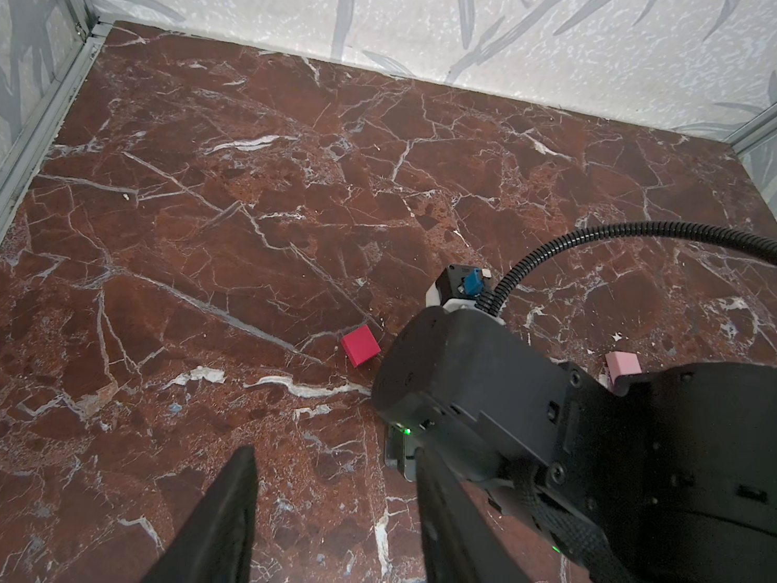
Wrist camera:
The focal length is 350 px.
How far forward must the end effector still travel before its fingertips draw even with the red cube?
226 millimeters
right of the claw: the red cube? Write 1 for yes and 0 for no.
1
